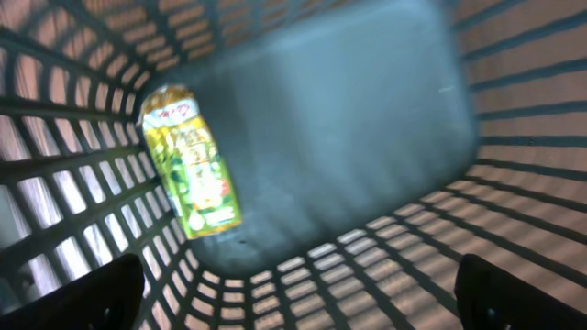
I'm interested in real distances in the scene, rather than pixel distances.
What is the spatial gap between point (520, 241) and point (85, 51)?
344 millimetres

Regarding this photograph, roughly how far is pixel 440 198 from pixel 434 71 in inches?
5.82

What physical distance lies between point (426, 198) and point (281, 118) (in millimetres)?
186

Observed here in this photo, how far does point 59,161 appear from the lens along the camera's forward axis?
179mm

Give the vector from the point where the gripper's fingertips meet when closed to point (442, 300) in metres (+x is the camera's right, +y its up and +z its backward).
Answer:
(0.100, -0.056, -0.102)

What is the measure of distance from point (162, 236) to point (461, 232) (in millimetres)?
264

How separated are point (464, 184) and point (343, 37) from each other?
0.687 feet

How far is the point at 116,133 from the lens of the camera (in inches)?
9.83

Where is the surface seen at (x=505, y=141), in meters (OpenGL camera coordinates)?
(0.230, 0.027, -0.322)

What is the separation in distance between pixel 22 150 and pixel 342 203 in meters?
0.28

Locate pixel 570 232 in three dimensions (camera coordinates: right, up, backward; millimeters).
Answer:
(196, -47, -210)

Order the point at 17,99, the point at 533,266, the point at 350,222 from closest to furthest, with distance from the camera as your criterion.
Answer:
the point at 17,99
the point at 533,266
the point at 350,222

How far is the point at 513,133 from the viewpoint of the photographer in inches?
12.32

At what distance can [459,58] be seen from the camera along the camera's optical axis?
1.112ft

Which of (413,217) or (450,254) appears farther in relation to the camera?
(413,217)

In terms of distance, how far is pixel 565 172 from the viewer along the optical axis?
262 millimetres

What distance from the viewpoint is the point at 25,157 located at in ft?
0.50

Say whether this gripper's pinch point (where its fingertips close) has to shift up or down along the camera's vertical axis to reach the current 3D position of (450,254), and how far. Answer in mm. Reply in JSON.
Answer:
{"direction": "down", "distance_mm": 36}

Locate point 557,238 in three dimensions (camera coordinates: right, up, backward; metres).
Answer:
(0.186, -0.052, -0.209)

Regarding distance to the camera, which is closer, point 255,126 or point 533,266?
point 533,266

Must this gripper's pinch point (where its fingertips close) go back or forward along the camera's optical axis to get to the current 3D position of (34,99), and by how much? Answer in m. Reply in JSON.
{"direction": "forward", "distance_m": 0.071}

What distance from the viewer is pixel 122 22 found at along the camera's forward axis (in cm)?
21.6

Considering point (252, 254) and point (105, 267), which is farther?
point (252, 254)

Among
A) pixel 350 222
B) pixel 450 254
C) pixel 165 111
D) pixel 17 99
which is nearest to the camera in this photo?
pixel 17 99

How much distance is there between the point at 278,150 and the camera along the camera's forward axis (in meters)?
0.33

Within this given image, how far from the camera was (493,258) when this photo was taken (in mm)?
213

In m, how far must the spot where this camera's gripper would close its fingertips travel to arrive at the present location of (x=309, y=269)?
0.21
